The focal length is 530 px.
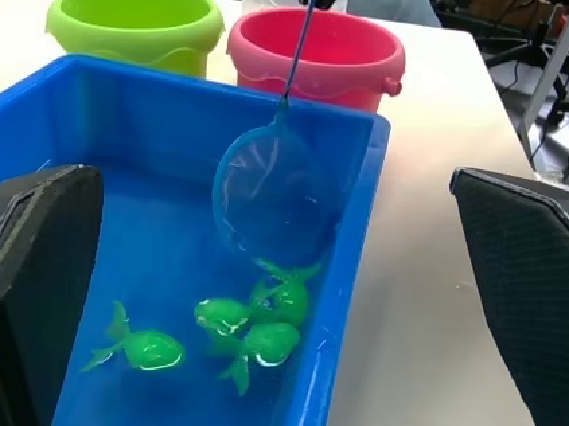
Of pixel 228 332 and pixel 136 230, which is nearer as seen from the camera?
pixel 228 332

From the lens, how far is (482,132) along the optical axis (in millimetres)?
467

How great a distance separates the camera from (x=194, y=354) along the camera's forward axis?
216mm

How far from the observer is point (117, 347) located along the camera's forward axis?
0.214 meters

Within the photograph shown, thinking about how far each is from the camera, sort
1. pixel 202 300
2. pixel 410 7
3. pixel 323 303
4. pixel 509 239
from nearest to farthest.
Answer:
pixel 509 239 → pixel 323 303 → pixel 202 300 → pixel 410 7

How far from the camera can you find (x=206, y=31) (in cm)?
33.3

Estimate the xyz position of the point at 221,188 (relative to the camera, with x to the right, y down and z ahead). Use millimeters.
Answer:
(-31, -12, 254)

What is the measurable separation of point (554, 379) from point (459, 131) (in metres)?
0.419

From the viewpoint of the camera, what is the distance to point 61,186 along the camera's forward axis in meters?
0.074

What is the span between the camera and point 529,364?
0.078 meters

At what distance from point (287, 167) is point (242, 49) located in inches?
3.41

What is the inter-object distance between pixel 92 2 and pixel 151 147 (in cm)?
14.5

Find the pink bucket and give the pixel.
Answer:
(319,54)

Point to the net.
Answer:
(273, 195)

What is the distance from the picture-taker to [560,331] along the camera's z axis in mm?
71

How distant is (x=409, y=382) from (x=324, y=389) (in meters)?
0.099

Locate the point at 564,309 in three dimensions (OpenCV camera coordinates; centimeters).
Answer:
(3.6, 1.3, 7.0)

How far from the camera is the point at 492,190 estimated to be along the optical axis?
8.8cm

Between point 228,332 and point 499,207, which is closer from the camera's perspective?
point 499,207
